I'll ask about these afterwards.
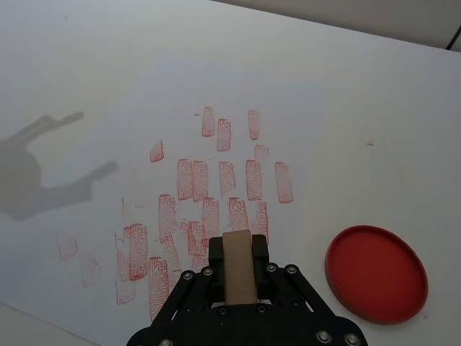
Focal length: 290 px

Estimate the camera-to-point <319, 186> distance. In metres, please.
0.24 m

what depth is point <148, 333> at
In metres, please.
0.10 m

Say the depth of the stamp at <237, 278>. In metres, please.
0.15 m

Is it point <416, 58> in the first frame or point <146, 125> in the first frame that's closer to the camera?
point <146, 125> in the first frame

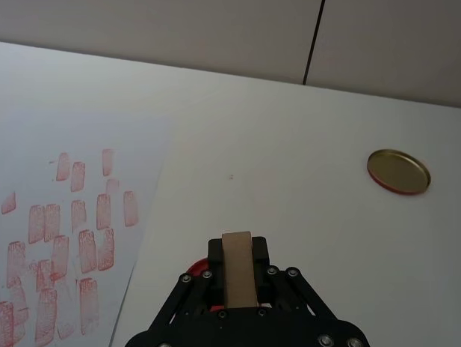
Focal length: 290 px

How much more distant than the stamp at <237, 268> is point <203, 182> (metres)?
0.17 m

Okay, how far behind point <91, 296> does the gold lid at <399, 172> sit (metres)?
0.11 m

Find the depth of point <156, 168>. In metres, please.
0.33 m

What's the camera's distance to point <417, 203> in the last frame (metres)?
0.32 m

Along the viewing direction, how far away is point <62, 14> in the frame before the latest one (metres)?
0.35 m

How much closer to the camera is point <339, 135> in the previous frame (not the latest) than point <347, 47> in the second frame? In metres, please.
0.16 m

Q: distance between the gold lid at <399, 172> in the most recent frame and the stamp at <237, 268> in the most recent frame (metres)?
0.28 m

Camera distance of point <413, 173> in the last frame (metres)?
0.35 m

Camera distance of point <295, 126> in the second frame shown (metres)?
0.39 m

